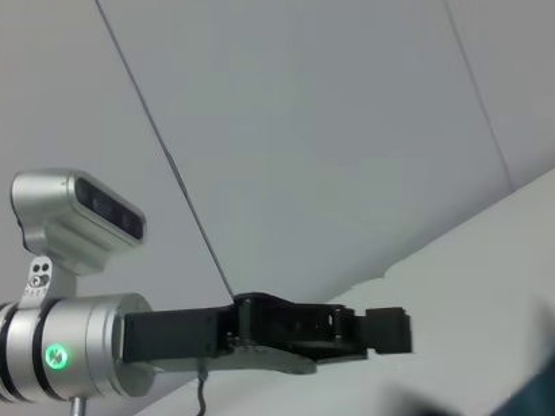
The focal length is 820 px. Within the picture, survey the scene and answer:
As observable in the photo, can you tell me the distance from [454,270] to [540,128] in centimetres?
29.3

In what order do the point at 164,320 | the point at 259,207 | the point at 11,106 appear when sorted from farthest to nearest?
the point at 259,207 > the point at 11,106 > the point at 164,320

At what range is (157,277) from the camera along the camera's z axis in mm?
857

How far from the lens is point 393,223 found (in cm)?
96.8

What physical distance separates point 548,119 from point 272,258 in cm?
40.2

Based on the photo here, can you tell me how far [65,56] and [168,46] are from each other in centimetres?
10.5

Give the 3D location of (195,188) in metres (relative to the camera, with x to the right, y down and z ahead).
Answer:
(-0.087, -0.021, 0.865)

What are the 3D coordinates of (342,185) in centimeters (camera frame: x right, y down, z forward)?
(7.4, -2.5, 93.6)

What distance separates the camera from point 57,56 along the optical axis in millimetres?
794

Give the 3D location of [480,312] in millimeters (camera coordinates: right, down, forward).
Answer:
(176, 91, 722)

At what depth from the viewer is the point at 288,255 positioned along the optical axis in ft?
3.006

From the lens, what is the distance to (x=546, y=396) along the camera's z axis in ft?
1.672

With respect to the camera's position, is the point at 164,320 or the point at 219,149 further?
the point at 219,149

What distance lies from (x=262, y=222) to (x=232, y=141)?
0.096 meters

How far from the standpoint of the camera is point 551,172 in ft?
3.315

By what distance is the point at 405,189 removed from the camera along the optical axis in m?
0.970

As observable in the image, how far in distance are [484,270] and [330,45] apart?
0.299 metres

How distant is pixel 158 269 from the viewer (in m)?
0.856

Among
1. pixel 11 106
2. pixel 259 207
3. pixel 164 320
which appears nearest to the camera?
pixel 164 320

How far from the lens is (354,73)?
928 mm

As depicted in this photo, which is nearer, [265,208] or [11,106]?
[11,106]

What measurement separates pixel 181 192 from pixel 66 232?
1.271 ft
